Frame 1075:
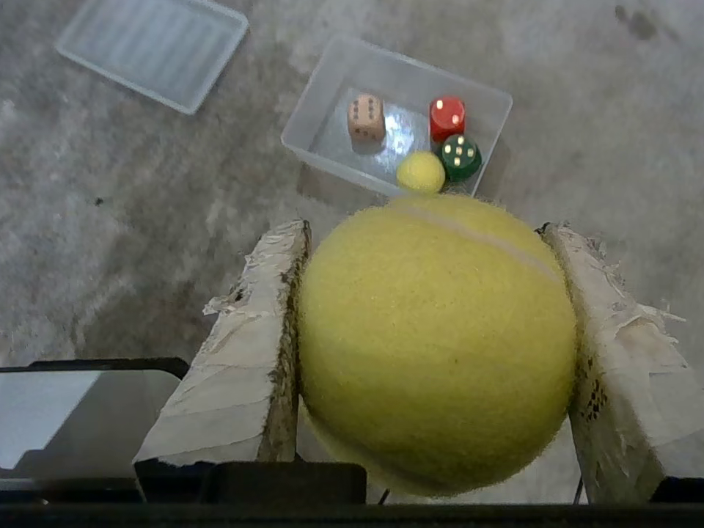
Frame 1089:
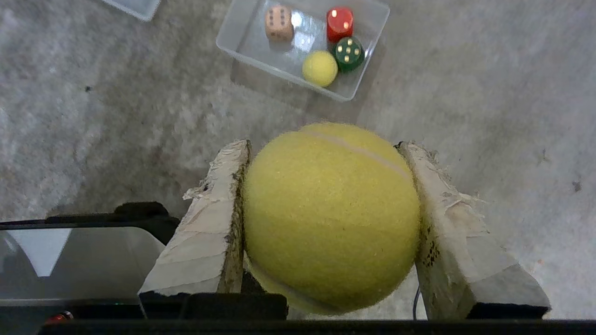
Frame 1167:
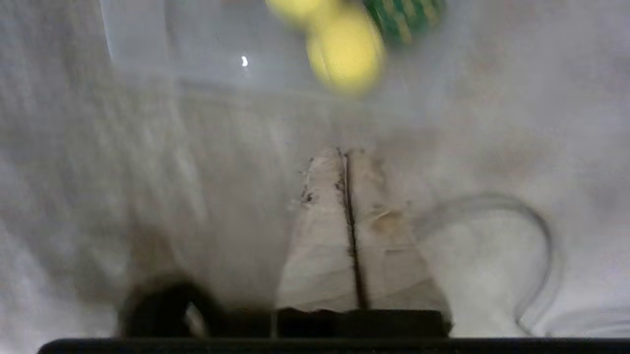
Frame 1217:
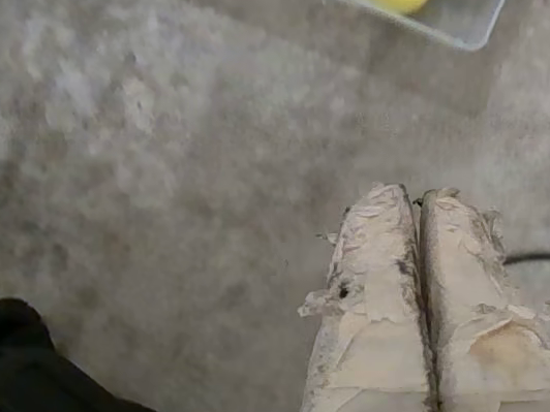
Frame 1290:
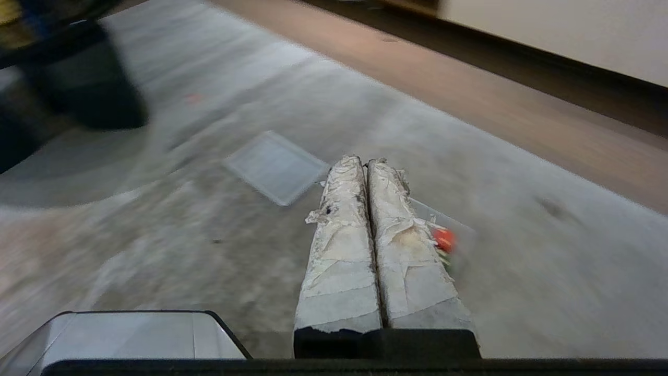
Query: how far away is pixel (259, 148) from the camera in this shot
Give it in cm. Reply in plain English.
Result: Looks like 104.1 cm.
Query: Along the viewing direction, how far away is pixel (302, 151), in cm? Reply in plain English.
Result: I'd estimate 102.0 cm.
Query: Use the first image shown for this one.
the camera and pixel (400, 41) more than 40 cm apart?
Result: yes
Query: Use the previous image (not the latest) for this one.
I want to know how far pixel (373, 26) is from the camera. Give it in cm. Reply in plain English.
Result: Roughly 53.0 cm.
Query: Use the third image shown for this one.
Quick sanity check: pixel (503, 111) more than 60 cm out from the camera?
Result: no
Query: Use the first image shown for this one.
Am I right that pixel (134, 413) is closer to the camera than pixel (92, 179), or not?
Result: yes
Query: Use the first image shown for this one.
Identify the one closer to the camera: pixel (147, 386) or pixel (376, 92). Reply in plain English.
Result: Looks like pixel (147, 386).
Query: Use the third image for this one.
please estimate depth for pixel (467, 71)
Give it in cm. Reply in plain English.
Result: Pixel (467, 71) sits about 31.1 cm away.
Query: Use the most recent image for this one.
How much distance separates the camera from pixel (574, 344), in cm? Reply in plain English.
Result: Roughly 64.4 cm from the viewpoint.
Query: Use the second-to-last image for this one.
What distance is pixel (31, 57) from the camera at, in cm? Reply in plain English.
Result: Around 58.1 cm.
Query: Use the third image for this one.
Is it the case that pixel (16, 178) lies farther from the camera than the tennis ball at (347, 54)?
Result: yes
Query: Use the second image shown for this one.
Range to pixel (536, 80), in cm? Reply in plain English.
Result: 56.6 cm, roughly.
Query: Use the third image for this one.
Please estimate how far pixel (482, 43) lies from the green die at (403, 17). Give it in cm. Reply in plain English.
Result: approx 10.4 cm
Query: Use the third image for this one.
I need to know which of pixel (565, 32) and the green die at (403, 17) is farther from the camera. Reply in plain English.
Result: The more distant is pixel (565, 32).
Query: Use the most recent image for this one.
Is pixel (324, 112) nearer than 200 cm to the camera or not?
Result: yes
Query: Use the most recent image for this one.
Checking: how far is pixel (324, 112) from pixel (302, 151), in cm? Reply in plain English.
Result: My estimate is 19.6 cm.
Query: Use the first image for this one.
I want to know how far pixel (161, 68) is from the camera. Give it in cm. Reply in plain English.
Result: That's 75.8 cm.
